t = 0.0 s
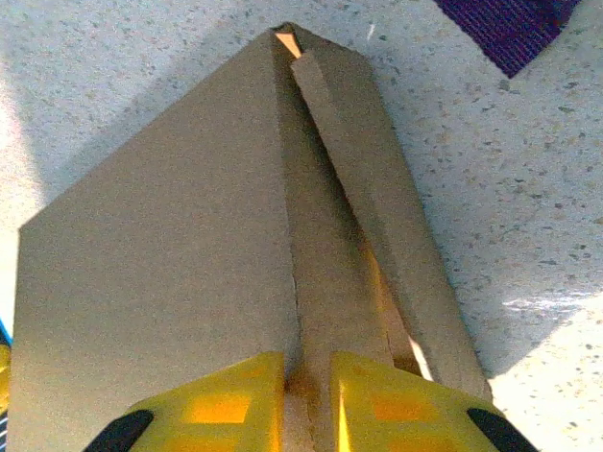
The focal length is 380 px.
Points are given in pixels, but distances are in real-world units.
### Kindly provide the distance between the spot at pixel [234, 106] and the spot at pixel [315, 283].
0.064 m

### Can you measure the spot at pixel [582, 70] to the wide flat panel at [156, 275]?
0.162 m

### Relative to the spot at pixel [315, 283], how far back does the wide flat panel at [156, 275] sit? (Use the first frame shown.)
0.041 m

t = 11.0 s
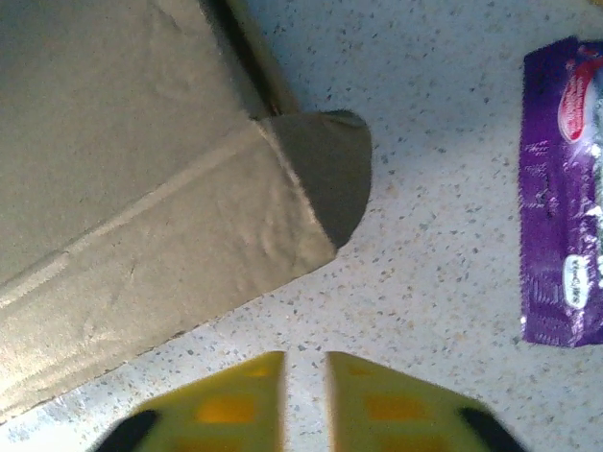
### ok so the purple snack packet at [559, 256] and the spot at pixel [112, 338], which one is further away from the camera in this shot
the purple snack packet at [559, 256]

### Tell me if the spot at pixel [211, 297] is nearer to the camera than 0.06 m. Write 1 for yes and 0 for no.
0

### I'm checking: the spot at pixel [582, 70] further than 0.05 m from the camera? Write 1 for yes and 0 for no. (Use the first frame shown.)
1

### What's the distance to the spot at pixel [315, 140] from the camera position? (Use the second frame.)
0.123 m

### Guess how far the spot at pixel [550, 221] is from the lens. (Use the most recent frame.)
0.170 m

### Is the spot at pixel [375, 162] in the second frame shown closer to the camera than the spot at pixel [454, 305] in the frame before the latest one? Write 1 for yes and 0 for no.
0

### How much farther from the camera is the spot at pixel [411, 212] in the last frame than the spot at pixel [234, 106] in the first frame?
0.071 m

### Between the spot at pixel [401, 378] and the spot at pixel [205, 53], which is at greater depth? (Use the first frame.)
the spot at pixel [205, 53]

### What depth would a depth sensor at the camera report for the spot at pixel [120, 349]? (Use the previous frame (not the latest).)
0.157 m

